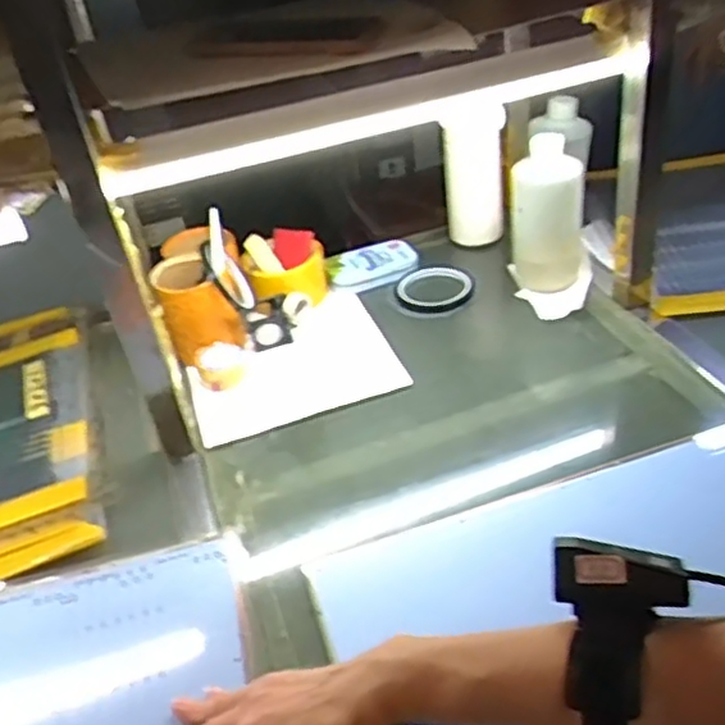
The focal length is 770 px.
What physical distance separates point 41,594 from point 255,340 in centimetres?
36.8

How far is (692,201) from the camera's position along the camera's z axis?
106.6 centimetres

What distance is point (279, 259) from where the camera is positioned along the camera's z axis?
0.99 m

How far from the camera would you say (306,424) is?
0.78 m

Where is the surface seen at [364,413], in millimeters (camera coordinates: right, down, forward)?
(2, 52, 792)

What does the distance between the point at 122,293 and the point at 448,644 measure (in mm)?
390

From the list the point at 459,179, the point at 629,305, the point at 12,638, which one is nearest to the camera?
the point at 12,638

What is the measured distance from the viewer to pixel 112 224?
0.62 metres

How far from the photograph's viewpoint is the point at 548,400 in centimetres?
77.0

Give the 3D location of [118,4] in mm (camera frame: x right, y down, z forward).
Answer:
(-522, -765, 1645)

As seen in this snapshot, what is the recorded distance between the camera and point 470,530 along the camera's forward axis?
0.64 m

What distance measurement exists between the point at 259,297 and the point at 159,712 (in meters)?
0.52

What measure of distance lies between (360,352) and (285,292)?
0.398 feet

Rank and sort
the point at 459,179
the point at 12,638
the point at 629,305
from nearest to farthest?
the point at 12,638, the point at 629,305, the point at 459,179

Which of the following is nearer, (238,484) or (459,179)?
(238,484)

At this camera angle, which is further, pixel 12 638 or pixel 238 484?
pixel 238 484

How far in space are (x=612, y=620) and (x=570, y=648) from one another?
27mm

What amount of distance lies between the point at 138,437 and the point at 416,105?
427mm

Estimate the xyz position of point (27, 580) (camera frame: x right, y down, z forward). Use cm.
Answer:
(-27.9, 18.2, 64.0)

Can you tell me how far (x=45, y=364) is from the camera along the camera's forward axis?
2.985ft

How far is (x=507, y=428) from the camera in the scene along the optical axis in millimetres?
753

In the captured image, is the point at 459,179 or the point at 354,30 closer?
the point at 354,30

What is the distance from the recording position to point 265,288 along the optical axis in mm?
932
